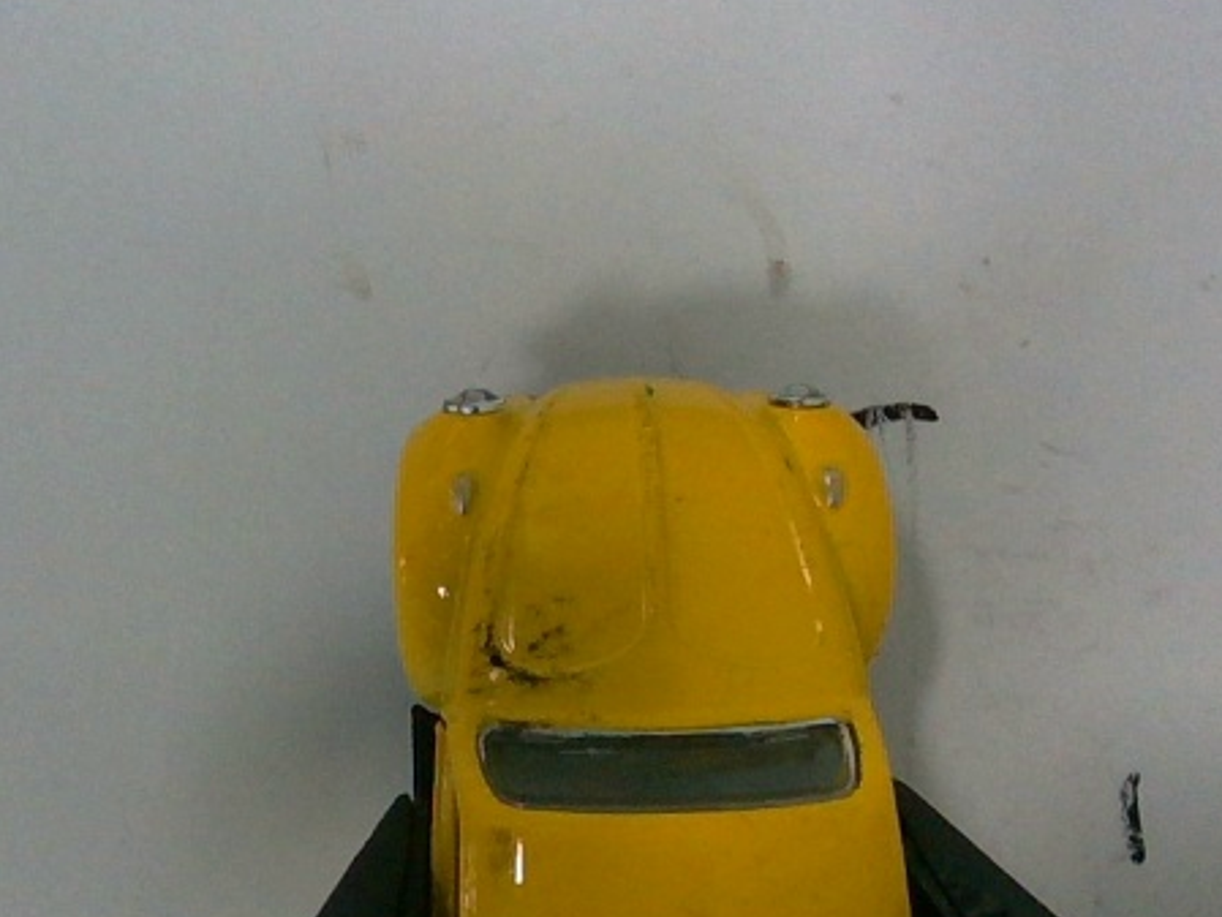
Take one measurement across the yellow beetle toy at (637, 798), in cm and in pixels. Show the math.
Physical size ≈ 3.5 cm
Opposite edges: (433, 806), (890, 790)
Apparent size = √((890 − 433)² + (806 − 790)²) = 457 px
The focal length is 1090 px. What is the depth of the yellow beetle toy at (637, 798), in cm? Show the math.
Distance from the camera = focal length × physical size ÷ apparent size = 1090 × 3.5 ÷ 457 = 8.3 cm
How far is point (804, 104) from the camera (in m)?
0.133
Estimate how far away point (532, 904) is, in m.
0.078
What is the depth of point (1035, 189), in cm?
13.1
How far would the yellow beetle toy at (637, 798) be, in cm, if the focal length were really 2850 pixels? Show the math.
Distance from the camera = focal length × physical size ÷ apparent size = 2850 × 3.5 ÷ 457 = 21.8 cm
